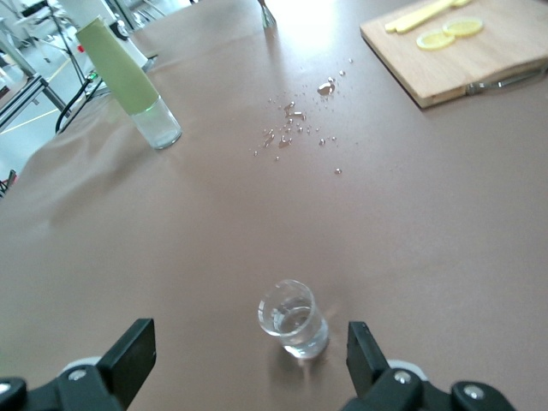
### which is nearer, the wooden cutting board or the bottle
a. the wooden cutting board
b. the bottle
a

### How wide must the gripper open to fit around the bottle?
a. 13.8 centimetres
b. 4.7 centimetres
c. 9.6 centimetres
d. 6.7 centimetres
d

